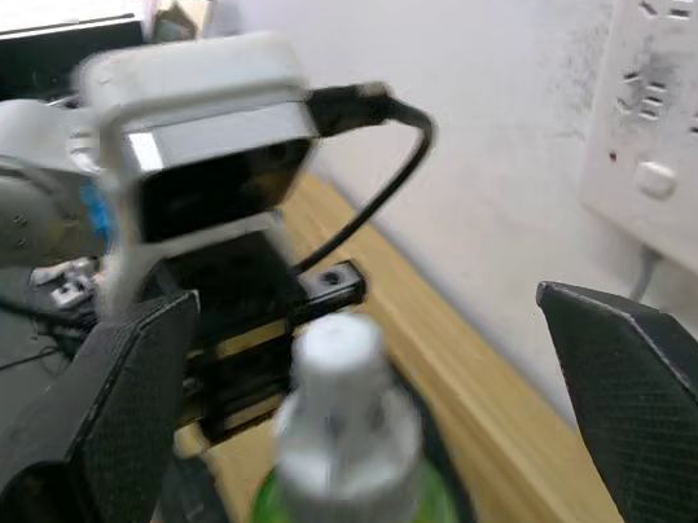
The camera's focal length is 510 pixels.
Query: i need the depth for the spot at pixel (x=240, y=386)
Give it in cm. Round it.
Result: ~15 cm
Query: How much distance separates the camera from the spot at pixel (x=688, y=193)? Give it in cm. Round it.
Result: ~23 cm
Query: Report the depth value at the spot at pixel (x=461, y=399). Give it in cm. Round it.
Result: ~40 cm
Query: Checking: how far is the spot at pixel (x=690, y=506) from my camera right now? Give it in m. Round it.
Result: ~0.06 m
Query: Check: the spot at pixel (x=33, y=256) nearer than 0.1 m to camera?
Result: Nope
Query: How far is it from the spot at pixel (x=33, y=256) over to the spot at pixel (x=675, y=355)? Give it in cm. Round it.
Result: ~22 cm
